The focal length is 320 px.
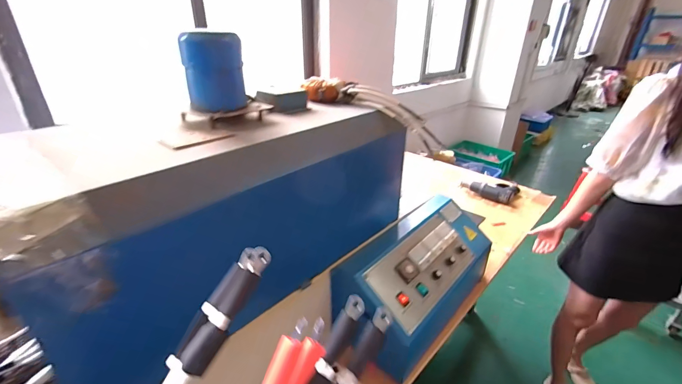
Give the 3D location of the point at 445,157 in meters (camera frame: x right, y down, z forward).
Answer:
(0.848, -0.280, 2.595)

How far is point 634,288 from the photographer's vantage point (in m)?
1.15

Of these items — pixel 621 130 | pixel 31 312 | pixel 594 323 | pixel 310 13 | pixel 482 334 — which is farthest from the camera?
pixel 310 13

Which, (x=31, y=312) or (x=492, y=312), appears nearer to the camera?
(x=31, y=312)

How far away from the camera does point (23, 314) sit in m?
0.33

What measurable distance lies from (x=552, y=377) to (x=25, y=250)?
185.0 centimetres

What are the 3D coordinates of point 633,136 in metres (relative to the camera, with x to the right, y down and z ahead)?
(0.876, -0.166, 0.961)

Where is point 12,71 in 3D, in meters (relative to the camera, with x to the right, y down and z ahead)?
(-1.082, -0.396, 1.056)

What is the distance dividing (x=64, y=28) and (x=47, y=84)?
0.25 m

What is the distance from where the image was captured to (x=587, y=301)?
1167 millimetres

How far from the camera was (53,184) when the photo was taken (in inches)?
15.65

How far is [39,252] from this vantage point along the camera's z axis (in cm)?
32.6

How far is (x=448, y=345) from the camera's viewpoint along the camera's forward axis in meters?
1.73

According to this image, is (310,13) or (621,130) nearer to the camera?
(621,130)

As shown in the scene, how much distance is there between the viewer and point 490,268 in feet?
3.69

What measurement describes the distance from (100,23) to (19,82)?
1.902 feet

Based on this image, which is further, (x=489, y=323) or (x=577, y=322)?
(x=489, y=323)

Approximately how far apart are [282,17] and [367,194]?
1.39 m

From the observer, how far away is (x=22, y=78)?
109.7 cm

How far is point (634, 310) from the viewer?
47.75 inches

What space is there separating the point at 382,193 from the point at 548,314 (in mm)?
1550

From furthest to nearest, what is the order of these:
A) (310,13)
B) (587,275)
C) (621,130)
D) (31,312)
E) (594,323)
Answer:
(310,13) → (594,323) → (587,275) → (621,130) → (31,312)

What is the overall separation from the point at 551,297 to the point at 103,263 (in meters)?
2.09
